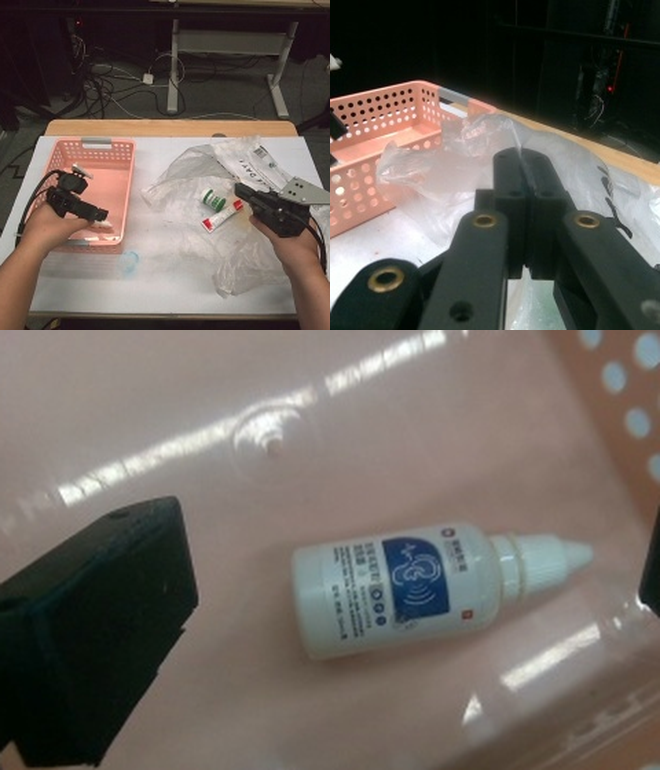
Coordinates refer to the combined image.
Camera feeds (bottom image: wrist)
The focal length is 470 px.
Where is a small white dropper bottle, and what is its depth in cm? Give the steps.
Position in the image: (412, 583)
Endpoints: (434, 528), (453, 634)
Size in the image = sqrt((453 - 434)^2 + (634 - 528)^2) = 108 px
True size: about 2.8 cm
Depth = focal length * true size / size in the image = 470 * 2.8 / 108 = 12.2 cm
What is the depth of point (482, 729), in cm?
14.6
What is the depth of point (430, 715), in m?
0.145
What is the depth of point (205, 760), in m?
0.138
